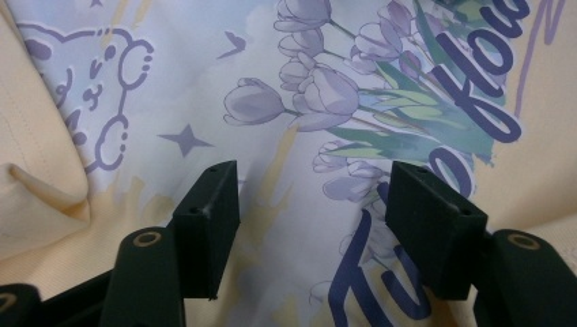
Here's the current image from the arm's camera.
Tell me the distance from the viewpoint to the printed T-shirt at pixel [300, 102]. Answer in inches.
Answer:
About 4.6 inches from the camera.
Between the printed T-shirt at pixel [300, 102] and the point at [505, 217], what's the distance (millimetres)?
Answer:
They're about 87 millimetres apart.
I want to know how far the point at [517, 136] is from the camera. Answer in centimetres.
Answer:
Somewhere near 11.3 centimetres.
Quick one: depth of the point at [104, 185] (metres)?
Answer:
I'd estimate 0.112 metres.
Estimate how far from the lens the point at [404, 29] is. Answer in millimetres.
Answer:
Estimated at 123 millimetres.
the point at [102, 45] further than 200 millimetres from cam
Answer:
No.
